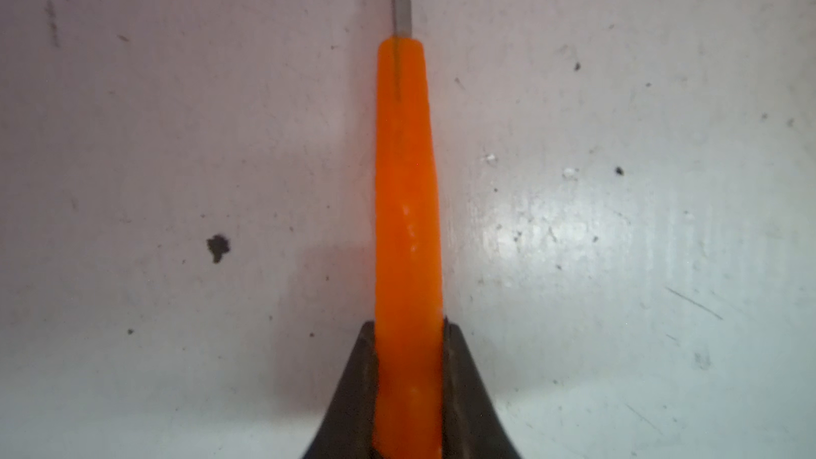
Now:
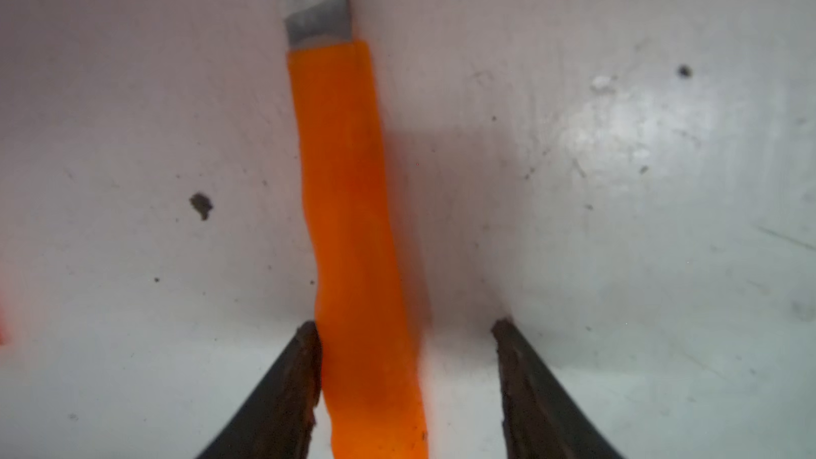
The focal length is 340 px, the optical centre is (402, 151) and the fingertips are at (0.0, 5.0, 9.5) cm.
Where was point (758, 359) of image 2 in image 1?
[676, 406]
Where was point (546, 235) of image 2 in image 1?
[527, 290]
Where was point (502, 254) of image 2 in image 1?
[492, 306]
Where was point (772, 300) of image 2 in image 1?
[682, 350]
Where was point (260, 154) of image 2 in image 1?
[295, 202]
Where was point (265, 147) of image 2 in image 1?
[301, 195]
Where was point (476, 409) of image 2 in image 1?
out of view
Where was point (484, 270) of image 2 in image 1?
[475, 321]
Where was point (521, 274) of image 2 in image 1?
[506, 325]
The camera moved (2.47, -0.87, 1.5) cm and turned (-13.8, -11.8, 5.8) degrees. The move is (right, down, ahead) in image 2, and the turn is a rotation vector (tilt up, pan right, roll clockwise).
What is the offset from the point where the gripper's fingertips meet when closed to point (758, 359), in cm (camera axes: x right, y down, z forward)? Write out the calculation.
In image 1: (676, 406)
Lens distortion: small
Corrected for the turn = (676, 406) rotated by (13.8, 11.8, -5.8) degrees = (785, 301)
Shift in y = 301 - 359 = -58 px
Pixels from centre = 301 - 151 = 150 px
Depth = (focal length * move down - pixels from centre * move ahead) / shift = (340 * (-0.87) - 150 * 1.5) / (-58) = (-295.8 - 225) / (-58) = -520.8 / (-58) = 9.0 cm
Right of the camera ~ 9.5 cm
Down from the camera ~ 5.2 cm
From the fingertips = (right, down, depth) - fingertips = (9.5, 5.2, 9.0) - (0.0, 5.0, 9.5) = (9.5, 0.2, -0.5) cm
Between the fingers? no
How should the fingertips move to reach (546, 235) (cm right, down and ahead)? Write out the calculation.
In image 1: (527, 290)
Lens distortion: small
Corrected for the turn = (527, 290) rotated by (13.8, 11.8, -5.8) degrees = (613, 194)
Shift in x = 613 - 546 = 67 px
Pixels from centre = 613 - 402 = 211 px
Depth = (focal length * move right - pixels from centre * move ahead) / shift = (340 * 2.47 - 211 * 1.5) / 67 = (839.8 - 316.5) / 67 = 523.3 / 67 = 7.8 cm
Right of the camera = (x - centre x) * depth / focal length = (546 - 402) * 7.8 / 340 = 3.3 cm
Down from the camera = (y - centre y) * depth / focal length = (235 - 151) * 7.8 / 340 = 1.9 cm
From the fingertips = (right, down, depth) - fingertips = (3.3, 1.9, 7.8) - (0.0, 5.0, 9.5) = (3.3, -3.1, -1.7) cm
Between the fingers? no
